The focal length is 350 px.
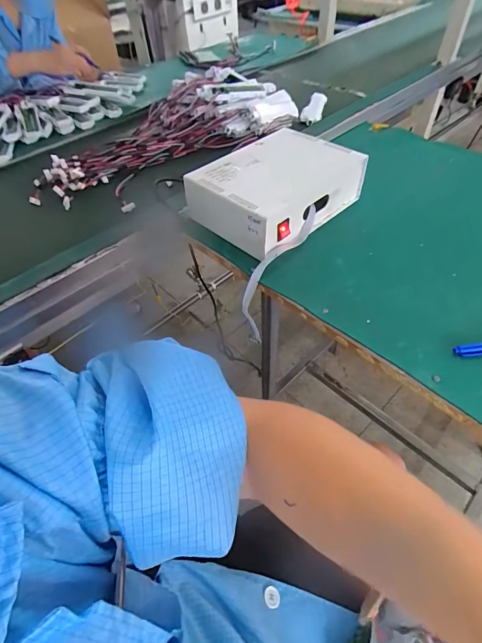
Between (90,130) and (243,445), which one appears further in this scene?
(90,130)

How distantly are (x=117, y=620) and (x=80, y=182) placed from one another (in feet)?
2.087

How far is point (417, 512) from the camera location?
7.76 inches

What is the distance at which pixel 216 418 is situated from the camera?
9.34 inches

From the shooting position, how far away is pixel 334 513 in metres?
0.228

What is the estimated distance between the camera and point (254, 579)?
1.316 feet

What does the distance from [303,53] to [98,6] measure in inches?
29.76

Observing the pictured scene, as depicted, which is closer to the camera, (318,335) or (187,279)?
(187,279)

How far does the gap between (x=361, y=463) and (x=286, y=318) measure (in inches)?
44.09

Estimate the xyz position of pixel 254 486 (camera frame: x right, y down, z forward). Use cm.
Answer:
(1.0, 12.7, 27.0)

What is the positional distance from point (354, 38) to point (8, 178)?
126.3 cm

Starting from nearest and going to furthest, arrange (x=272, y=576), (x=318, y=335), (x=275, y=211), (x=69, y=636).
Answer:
(x=69, y=636) < (x=272, y=576) < (x=275, y=211) < (x=318, y=335)

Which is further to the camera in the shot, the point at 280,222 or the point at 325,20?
the point at 325,20

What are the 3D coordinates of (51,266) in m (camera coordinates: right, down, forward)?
(-0.278, -0.081, 0.516)

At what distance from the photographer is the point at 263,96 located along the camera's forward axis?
792 mm

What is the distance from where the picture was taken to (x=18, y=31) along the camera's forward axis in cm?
86.0

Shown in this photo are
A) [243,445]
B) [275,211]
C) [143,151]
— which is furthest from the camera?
[143,151]

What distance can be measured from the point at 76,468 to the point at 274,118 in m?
0.787

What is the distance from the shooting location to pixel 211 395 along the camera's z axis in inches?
9.54

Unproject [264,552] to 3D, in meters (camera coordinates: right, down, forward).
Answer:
(0.029, 0.276, 0.419)

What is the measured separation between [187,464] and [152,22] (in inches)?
89.64

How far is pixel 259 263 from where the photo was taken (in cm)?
52.2

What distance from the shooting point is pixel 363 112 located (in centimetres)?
84.6
